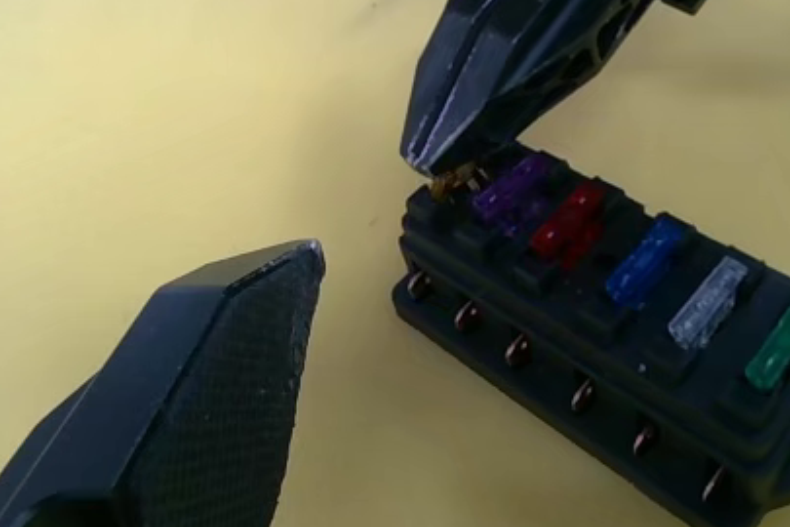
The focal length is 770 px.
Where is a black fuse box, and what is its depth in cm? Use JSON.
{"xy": [728, 430], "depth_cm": 13.8}
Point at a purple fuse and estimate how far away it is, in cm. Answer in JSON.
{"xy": [512, 190], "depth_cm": 16.9}
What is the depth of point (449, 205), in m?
0.173
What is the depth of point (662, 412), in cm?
14.8
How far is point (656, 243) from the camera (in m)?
0.158
